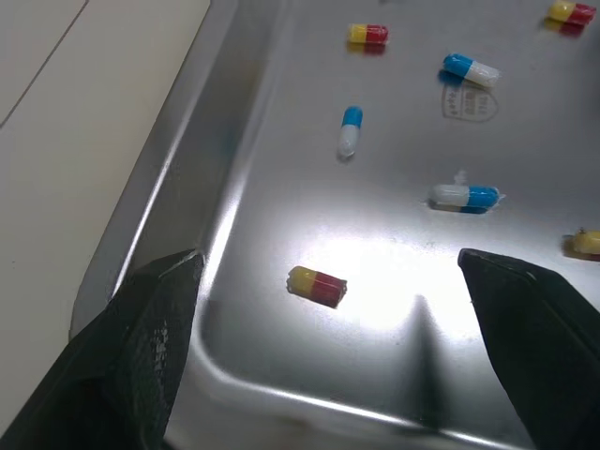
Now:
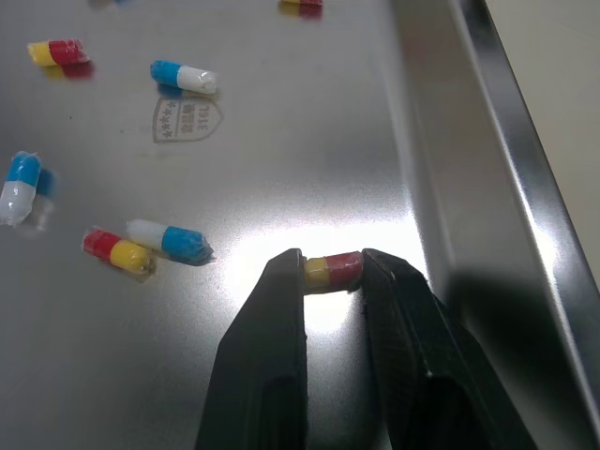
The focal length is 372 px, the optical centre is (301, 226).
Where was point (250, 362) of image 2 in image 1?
on the gripper
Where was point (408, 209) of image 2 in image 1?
out of view
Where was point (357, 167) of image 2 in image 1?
out of view
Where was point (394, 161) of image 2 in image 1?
out of view
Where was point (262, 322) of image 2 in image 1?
on the gripper
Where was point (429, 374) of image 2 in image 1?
on the gripper
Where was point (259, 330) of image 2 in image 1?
on the gripper
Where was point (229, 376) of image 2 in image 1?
on the gripper
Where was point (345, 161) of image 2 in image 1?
out of view
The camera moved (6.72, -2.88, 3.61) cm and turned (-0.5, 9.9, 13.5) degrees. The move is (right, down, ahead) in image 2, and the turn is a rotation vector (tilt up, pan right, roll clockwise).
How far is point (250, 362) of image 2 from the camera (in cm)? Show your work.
Same point in image 1: it moves with the camera, so can't triangulate
Estimated depth ≈ 6.2 cm
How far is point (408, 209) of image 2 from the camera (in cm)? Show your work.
Same point in image 1: out of view, so can't triangulate
Estimated depth ≈ 11.1 cm
